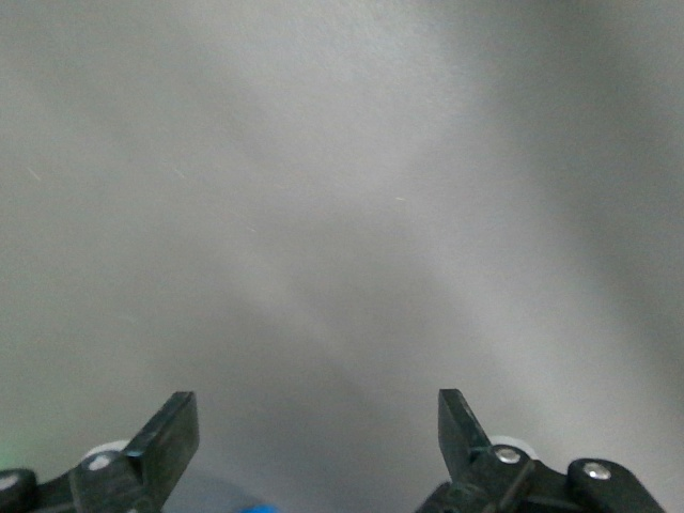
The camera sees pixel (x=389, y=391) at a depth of 40.2 centimetres.
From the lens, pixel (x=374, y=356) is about 39.3 centimetres away.
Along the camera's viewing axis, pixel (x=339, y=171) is 35.2 centimetres out.
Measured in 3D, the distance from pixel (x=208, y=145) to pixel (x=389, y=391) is 28.2 centimetres.
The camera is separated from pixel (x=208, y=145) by 35.9 centimetres.
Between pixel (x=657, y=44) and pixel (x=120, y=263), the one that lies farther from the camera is pixel (x=120, y=263).
